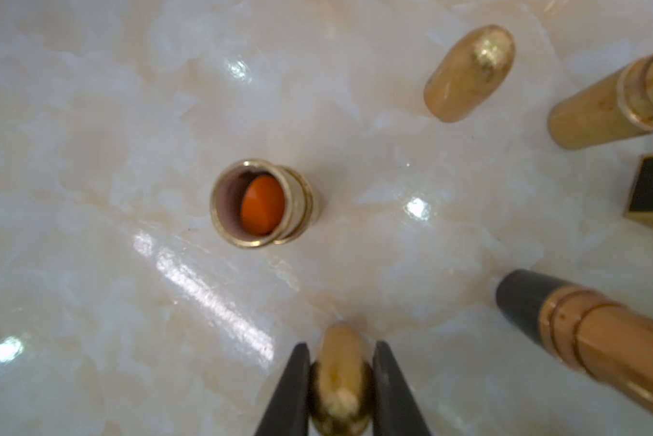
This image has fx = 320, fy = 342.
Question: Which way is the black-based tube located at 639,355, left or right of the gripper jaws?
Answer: Right.

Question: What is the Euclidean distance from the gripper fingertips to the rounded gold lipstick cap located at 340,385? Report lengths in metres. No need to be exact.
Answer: 0.02 m.

